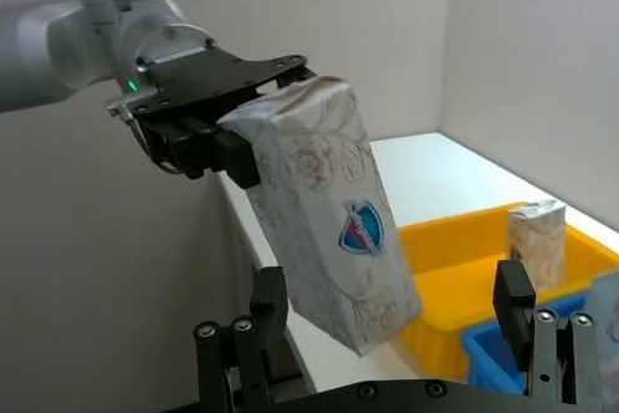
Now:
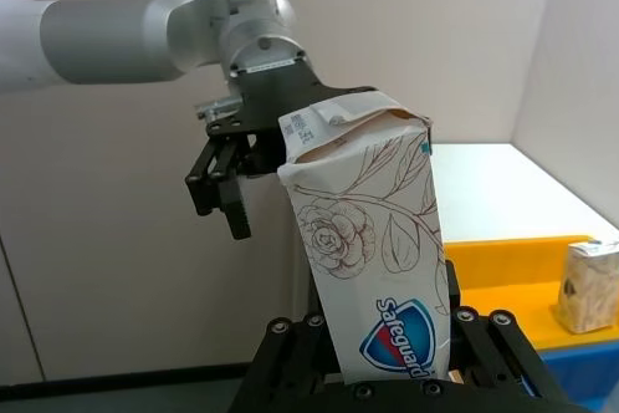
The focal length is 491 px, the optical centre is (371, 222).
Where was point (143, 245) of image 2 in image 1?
[72, 296]
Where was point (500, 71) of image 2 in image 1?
[414, 61]
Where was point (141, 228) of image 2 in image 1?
[66, 277]
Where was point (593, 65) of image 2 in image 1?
[501, 41]
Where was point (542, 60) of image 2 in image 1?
[453, 44]
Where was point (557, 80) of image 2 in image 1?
[470, 61]
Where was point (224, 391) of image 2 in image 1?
out of view
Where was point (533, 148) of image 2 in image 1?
[459, 132]
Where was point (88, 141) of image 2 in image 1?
out of view
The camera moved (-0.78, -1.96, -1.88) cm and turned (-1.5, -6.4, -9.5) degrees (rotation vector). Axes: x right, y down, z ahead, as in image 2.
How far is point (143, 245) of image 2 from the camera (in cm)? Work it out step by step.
Match in image 1: (72, 296)
Lens distortion: small
Without the rotation = (72, 296) rotated by (1.5, 6.4, 9.5) degrees = (137, 236)
Disparity in y = 236 − 245 = -9 px, too small to triangulate
Depth by eye ≈ 101.5 cm
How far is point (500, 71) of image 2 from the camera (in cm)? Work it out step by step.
Match in image 1: (414, 61)
Lens distortion: small
Without the rotation = (414, 61) rotated by (1.5, 6.4, 9.5) degrees = (498, 58)
Disparity in y = 58 − 71 = -13 px
Pixels from centre = 58 − 222 = -164 px
Depth = (focal length × move down − pixels from centre × move ahead) ÷ disparity = (491 × (-1.96) − (-164) × (-1.88)) ÷ (-13) = (-962.36 − 308.32) ÷ (-13) = -1270.68 ÷ (-13) = 97.7 cm
